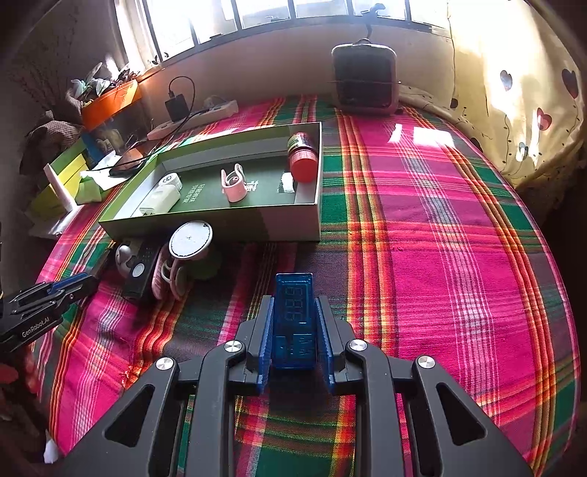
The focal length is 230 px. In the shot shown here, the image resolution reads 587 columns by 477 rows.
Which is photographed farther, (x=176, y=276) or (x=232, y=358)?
(x=176, y=276)

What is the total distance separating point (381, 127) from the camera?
29.1cm

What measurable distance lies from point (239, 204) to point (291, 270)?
9.3cm

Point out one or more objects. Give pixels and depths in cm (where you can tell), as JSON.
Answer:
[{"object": "heart-print curtain", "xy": [532, 103]}, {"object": "white round disc", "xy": [191, 240], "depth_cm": 14.5}, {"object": "small square heater", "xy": [365, 75], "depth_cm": 27.9}, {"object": "plaid cloth", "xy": [440, 220], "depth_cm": 15.9}, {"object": "translucent blue USB meter", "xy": [294, 312], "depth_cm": 11.4}, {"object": "box", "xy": [220, 224], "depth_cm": 16.3}]

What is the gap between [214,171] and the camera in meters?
0.264

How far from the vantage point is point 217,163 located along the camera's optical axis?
0.275 metres

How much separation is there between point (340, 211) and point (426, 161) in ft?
0.469

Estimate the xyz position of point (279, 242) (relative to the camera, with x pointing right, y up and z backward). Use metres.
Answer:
(-0.010, 0.003, -0.171)

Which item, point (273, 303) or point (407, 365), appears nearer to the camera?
point (407, 365)

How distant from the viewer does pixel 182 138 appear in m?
0.414

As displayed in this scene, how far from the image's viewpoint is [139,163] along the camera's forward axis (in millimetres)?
354

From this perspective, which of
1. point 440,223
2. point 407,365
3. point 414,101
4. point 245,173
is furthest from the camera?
point 414,101

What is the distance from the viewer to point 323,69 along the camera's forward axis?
1.399 ft

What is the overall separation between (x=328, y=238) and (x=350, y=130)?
21.4cm

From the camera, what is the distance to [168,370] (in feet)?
0.193

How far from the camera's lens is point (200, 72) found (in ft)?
1.508

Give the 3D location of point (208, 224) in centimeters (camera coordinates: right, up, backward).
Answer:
(-6.3, 1.7, -16.4)

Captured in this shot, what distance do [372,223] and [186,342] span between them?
0.528ft
